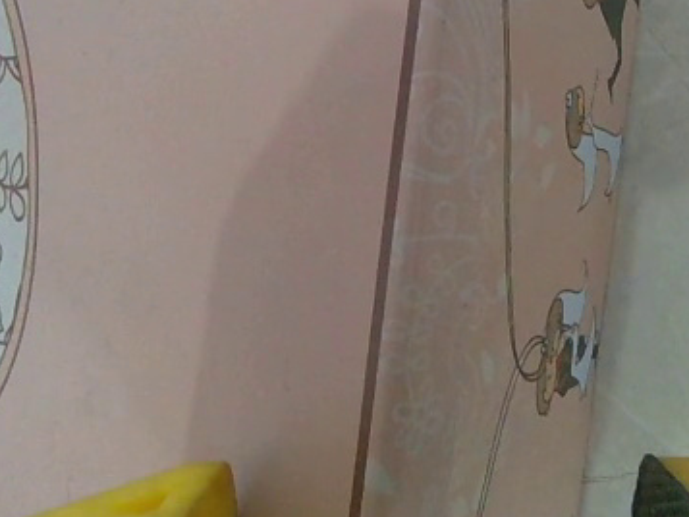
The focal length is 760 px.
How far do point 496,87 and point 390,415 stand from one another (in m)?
0.042

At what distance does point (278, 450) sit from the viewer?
3.55 inches

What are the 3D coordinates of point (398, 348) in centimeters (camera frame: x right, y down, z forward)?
(0.6, 1.0, 8.3)

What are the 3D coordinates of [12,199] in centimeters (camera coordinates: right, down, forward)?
(-5.0, -0.9, 12.0)

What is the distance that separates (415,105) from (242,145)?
0.078 feet

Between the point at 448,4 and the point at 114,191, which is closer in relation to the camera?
the point at 448,4

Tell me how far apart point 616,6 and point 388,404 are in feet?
0.294

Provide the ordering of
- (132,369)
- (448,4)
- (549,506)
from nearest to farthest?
(448,4)
(132,369)
(549,506)

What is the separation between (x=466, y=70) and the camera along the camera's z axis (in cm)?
8.6

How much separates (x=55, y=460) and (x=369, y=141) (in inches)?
2.69

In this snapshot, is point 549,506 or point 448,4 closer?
point 448,4

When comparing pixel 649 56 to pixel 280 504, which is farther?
pixel 649 56

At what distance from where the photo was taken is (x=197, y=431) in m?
0.098

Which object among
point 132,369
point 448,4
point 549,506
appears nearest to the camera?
point 448,4

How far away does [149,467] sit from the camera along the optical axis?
10.3 cm

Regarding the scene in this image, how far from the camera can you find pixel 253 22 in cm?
9.1

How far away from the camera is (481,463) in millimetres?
106

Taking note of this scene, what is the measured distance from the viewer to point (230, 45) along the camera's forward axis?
9.4 cm

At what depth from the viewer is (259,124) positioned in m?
0.091

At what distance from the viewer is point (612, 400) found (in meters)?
0.153

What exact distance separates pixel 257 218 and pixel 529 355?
1.99 inches

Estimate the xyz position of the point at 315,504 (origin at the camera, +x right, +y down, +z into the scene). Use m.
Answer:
(-0.003, 0.028, 0.087)

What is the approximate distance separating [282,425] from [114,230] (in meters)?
0.037
